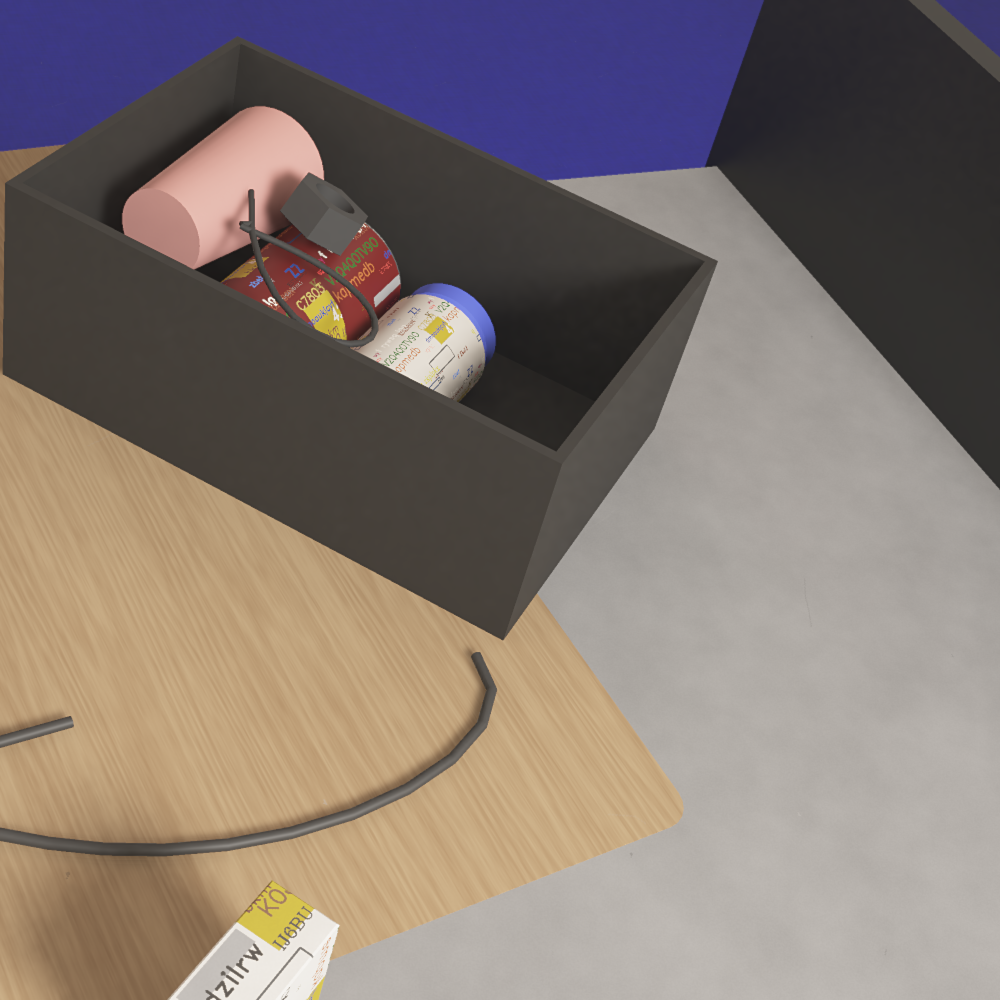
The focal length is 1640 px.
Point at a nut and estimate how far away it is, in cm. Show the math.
Location: (324, 214)
Endpoints: (294, 192), (354, 236)
Span in pixels = √((354 - 294)² + (236 - 192)²) = 74 px
True span ≈ 3.8 cm
Distance from the camera = focal length × true span / span in pixels = 1640 × 3.8 / 74 = 84.2 cm
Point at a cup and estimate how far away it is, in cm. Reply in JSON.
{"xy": [219, 186], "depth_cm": 84.1}
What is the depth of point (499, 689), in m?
0.779
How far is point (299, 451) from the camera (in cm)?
79.1
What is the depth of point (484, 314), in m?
0.893
